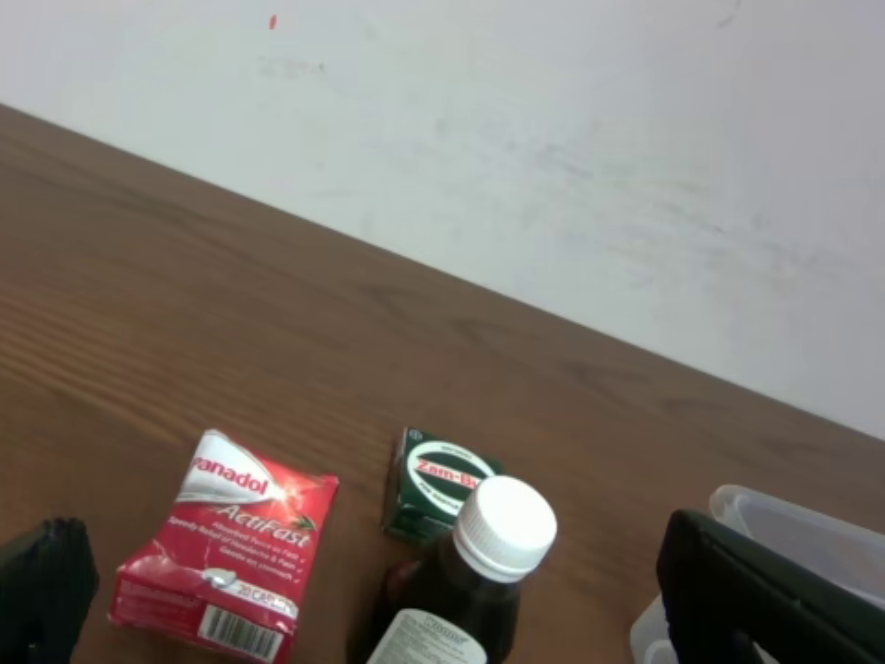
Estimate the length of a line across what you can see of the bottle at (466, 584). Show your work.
Actual size ≈ 3.9 cm
Edges: (415, 561), (519, 608)
Size in the image = √((519 − 415)² + (608 − 561)²) = 114 px
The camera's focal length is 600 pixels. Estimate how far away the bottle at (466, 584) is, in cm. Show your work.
Depth = focal length × actual size / size in the image = 600 × 3.9 / 114 = 20.5 cm
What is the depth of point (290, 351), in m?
0.427
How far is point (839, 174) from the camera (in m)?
0.528
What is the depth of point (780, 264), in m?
0.573
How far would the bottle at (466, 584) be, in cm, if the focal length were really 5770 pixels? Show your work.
Depth = focal length × actual size / size in the image = 5770 × 3.9 / 114 = 197.4 cm
